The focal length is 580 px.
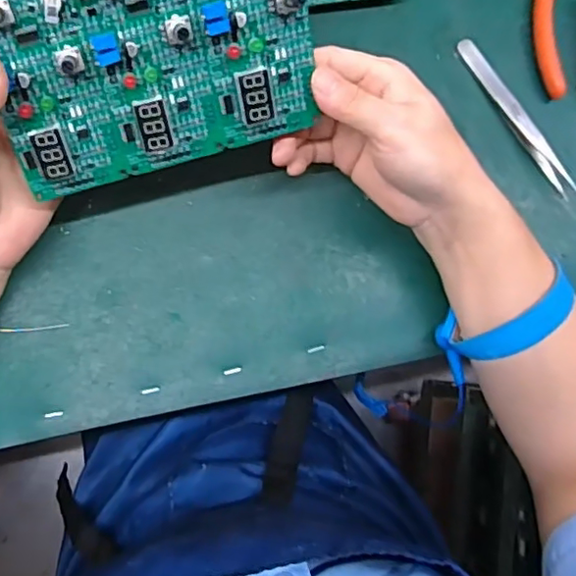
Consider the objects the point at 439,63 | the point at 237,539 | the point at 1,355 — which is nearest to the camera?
the point at 237,539

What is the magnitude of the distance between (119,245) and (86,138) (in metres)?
0.07

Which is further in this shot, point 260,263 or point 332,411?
point 332,411

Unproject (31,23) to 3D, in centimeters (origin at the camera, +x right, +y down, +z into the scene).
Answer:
(-11.3, -11.6, 24.5)

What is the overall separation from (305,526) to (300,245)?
0.520 feet

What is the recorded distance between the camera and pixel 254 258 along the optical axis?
34.7 cm

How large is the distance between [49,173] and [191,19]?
0.315 ft

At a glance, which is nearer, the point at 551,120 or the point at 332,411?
the point at 551,120

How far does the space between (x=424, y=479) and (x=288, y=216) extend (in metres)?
0.78

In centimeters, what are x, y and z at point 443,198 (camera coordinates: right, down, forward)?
(7.3, -4.3, 29.6)

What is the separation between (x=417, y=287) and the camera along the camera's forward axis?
36.5cm

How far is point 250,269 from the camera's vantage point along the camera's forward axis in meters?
0.34

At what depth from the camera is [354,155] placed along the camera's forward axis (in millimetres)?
331

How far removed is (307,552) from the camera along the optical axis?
25.6 cm

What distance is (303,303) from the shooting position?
35.0 cm

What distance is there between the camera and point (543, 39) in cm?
38.4

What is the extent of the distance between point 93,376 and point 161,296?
0.06m

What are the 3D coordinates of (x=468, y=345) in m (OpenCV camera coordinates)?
(0.098, 0.033, 0.339)

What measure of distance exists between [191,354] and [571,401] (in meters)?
0.21

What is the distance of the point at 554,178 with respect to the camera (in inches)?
15.16

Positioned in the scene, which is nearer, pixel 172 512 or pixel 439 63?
pixel 439 63

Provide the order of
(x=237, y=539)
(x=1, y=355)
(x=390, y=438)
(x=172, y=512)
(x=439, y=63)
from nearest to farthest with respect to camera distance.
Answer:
1. (x=237, y=539)
2. (x=1, y=355)
3. (x=439, y=63)
4. (x=172, y=512)
5. (x=390, y=438)

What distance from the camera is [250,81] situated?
0.27m
